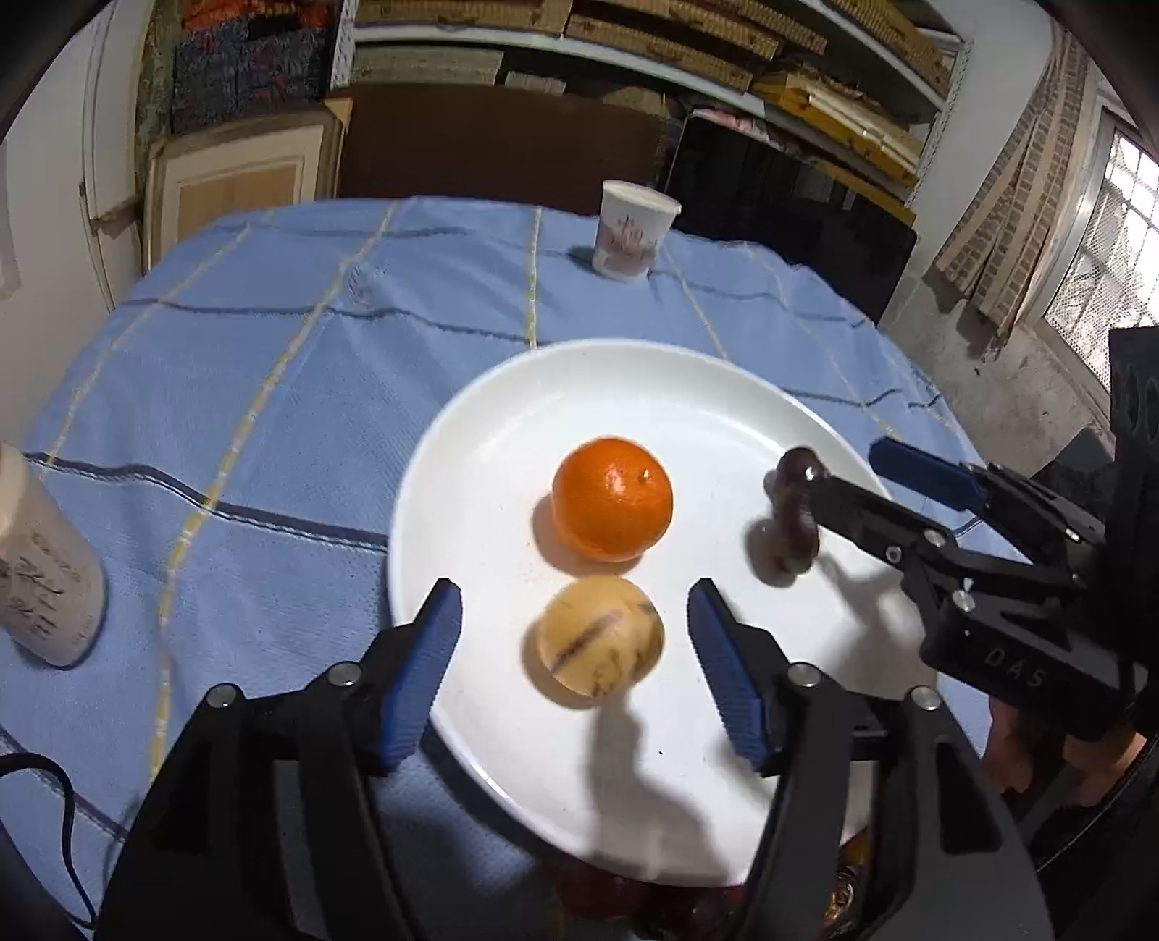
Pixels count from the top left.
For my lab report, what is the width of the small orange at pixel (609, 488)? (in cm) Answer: 4.4 cm or so.
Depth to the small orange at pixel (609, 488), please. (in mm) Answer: Roughly 153 mm.
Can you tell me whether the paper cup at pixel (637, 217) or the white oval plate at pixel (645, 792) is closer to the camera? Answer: That's the white oval plate.
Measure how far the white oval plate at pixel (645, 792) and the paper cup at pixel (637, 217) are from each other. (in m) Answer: It's about 0.385 m.
